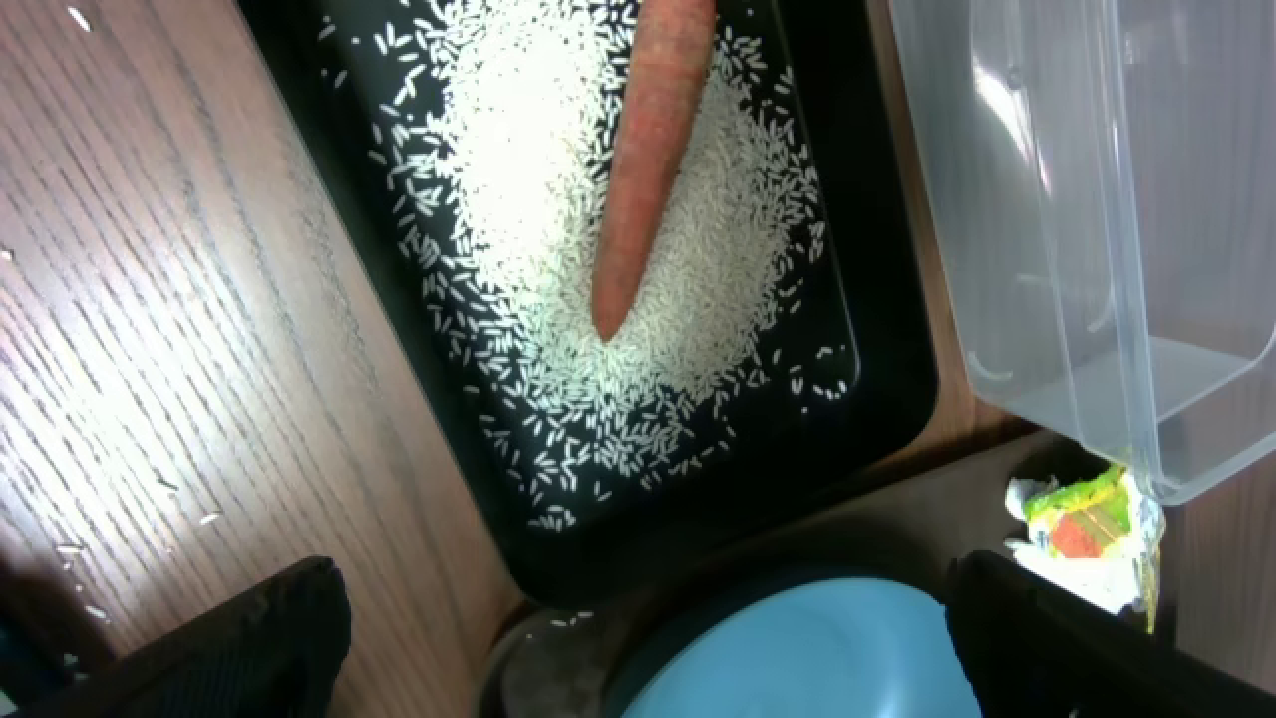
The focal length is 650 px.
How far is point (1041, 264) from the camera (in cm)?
24.7
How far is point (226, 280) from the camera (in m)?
0.22
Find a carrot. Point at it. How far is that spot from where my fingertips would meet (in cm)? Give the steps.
Where the fingertips would meet: pixel (636, 589), depth ≈ 9.5 cm
Carrot: pixel (670, 56), depth ≈ 21.5 cm
Forward = object depth - fingertip depth = 21.5 - 9.5 = 12.0 cm
Right of the fingertips ≈ 1.0 cm
Down from the fingertips ≈ -13.5 cm
Distance = √(forward² + right² + down²) = √(12.0² + 1.0² + (-13.5)²) = 18.1 cm
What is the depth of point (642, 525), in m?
0.28
